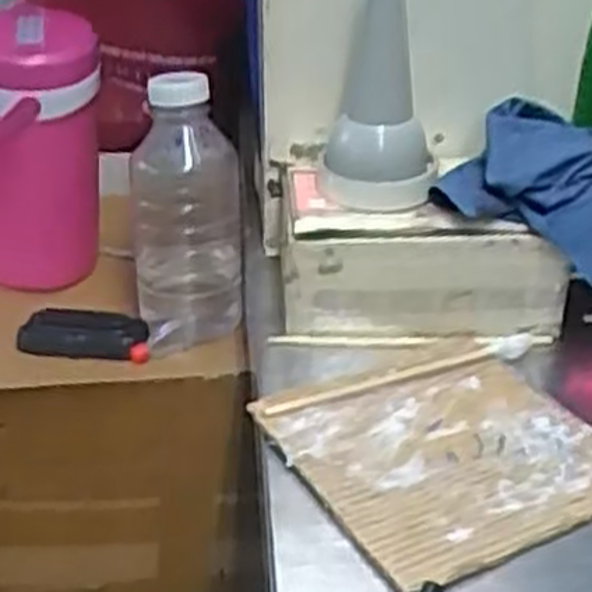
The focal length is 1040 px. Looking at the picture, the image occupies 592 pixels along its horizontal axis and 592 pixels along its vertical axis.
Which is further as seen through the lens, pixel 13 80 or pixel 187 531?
pixel 187 531

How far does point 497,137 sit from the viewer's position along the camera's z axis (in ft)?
2.380

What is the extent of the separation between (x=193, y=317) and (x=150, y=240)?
0.081 metres

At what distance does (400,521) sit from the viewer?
1.899 feet

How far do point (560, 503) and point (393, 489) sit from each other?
9.5 centimetres

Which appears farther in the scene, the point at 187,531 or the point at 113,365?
the point at 187,531

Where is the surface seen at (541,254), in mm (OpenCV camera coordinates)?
(162, -27, 712)

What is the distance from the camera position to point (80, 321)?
0.896 metres

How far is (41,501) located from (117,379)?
151 millimetres

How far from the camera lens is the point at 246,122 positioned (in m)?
1.129

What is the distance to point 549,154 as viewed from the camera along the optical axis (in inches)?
27.70

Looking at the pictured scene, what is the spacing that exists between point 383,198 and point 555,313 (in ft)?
0.468

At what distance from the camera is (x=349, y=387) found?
26.77 inches

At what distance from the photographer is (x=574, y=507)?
0.601 meters

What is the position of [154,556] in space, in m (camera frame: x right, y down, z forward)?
(-0.133, 0.245, 0.954)

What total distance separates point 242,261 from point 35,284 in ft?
0.774

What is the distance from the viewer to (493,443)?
64.2 centimetres

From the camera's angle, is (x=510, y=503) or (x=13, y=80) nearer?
(x=510, y=503)

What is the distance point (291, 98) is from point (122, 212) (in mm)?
209

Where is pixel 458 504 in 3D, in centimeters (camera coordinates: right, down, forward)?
(9.2, 11.9, 59.5)

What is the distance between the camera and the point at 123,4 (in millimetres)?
1017

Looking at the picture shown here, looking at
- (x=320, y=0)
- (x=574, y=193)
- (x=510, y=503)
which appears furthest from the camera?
(x=320, y=0)

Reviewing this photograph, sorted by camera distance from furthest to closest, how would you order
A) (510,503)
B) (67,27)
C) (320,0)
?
(67,27)
(320,0)
(510,503)
